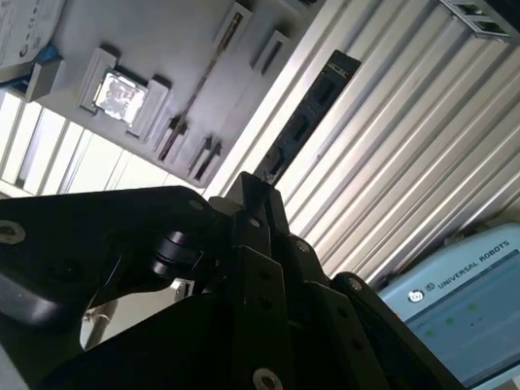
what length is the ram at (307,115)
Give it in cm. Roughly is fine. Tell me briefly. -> About 5 cm, I think.
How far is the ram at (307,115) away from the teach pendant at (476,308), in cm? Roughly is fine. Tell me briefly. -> Close to 39 cm.
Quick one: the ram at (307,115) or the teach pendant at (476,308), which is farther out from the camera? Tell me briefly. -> The teach pendant is the farther one.
